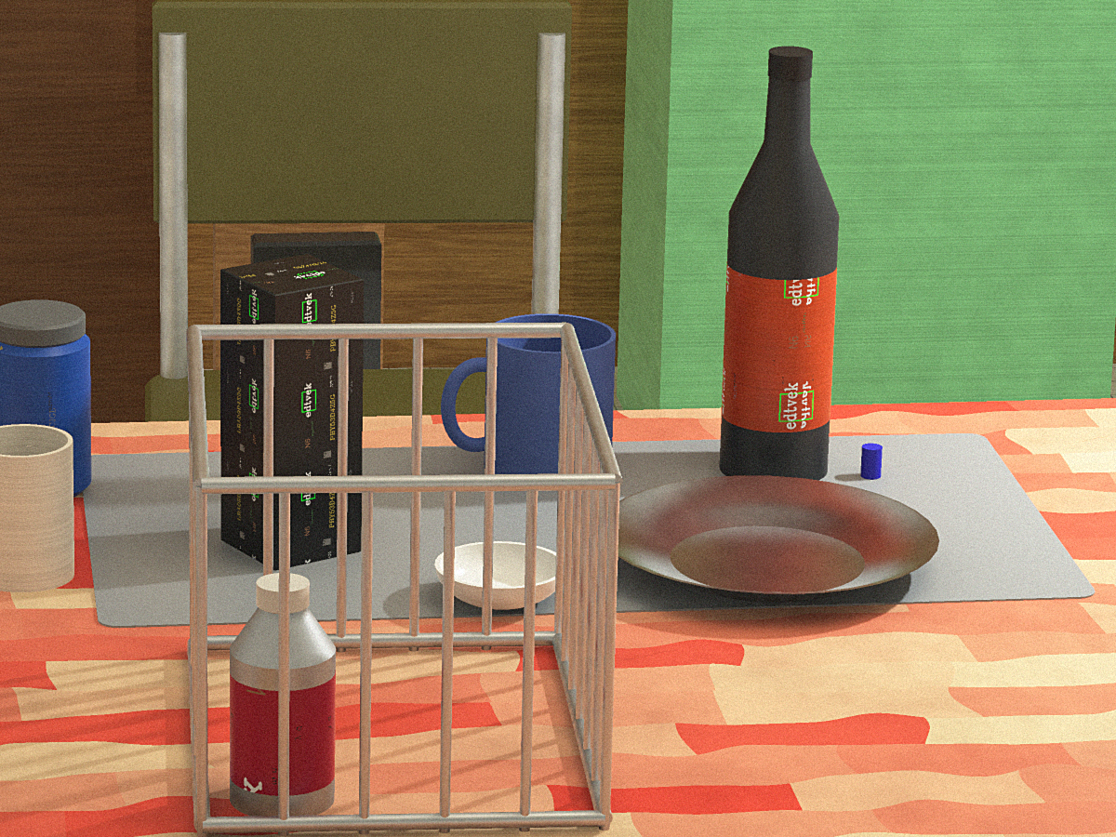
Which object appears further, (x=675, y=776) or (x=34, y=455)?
(x=34, y=455)

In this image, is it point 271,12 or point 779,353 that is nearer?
point 779,353

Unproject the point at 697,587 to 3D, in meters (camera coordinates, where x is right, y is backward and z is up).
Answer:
(0.090, -2.822, -0.109)

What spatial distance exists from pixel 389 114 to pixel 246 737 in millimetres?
1997

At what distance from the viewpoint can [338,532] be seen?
2705 millimetres

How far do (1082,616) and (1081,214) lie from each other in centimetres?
277.5

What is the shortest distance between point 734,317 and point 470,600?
34.4 centimetres

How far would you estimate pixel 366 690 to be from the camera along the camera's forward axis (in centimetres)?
244.2

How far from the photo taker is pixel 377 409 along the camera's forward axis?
4.392 m

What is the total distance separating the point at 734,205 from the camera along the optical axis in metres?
3.005

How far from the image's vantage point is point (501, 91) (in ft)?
14.490

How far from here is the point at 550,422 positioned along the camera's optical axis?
3005 mm

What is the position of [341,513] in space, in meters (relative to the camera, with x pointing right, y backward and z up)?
(-0.133, -2.700, -0.059)

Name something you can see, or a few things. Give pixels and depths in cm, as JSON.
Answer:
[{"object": "cap", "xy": [871, 461], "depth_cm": 305.0}, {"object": "mug", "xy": [35, 508], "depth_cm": 279.8}]

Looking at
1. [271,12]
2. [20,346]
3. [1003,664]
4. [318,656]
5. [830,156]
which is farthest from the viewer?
[830,156]

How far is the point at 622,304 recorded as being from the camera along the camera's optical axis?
19.103 feet

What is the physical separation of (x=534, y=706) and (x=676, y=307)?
2.877 meters

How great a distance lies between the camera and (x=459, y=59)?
173.31 inches
